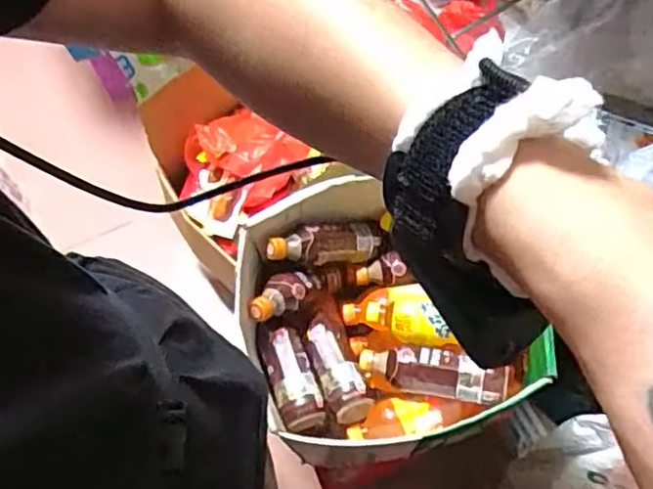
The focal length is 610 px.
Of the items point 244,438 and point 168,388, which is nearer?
point 168,388

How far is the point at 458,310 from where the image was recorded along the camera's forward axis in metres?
0.23

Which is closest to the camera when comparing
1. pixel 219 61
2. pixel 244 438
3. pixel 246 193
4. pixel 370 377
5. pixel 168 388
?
pixel 219 61

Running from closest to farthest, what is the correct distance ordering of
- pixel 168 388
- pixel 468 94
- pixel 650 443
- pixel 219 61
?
pixel 650 443 < pixel 468 94 < pixel 219 61 < pixel 168 388

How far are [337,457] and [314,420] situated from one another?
0.16 meters

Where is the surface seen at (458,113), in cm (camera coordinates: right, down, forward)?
(4.0, -3.9, 18.5)

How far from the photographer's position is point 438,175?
7.19 inches

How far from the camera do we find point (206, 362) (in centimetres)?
53.9

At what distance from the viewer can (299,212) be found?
2.756 ft

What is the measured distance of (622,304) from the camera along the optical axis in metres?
0.15

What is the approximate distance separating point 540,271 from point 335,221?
28.63 inches

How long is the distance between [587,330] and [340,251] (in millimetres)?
711

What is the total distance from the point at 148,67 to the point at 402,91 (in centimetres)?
118.9

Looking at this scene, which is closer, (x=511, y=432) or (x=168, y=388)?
(x=168, y=388)

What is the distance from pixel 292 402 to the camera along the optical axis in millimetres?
811

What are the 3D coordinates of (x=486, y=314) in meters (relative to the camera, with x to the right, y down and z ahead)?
(0.058, 0.025, 0.224)

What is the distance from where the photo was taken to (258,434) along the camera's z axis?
0.58 m

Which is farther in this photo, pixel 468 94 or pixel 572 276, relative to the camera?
pixel 468 94

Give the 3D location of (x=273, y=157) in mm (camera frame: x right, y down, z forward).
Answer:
(-107, -173, 1228)

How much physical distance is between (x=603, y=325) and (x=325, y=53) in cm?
13.0

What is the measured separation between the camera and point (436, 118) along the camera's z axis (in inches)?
7.39

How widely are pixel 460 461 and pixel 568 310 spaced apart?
127.9 centimetres

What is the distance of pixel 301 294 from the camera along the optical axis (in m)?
0.84
